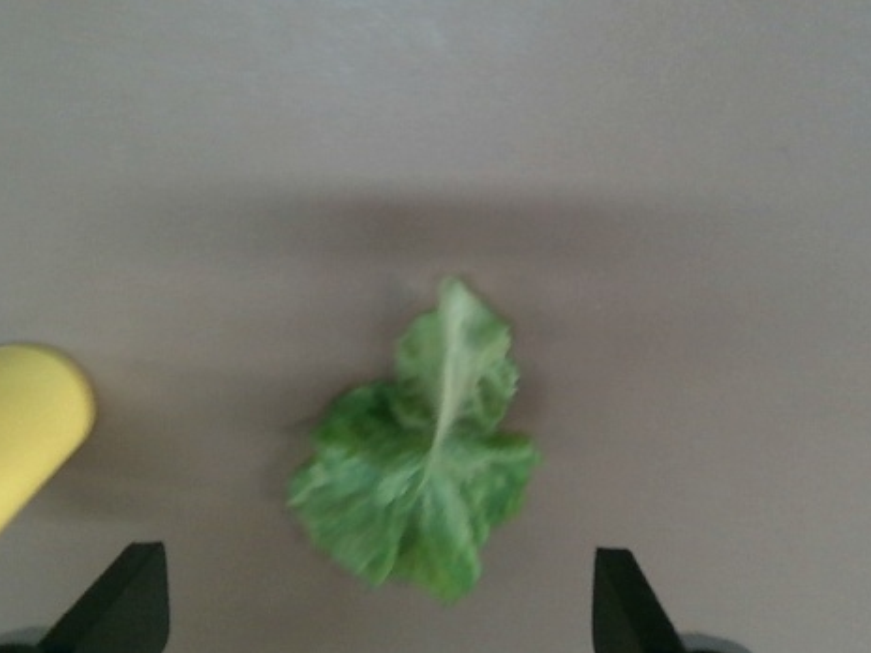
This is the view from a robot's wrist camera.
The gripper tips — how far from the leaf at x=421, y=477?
19.9 centimetres
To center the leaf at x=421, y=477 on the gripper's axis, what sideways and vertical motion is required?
0.6 centimetres right, 5.0 centimetres down
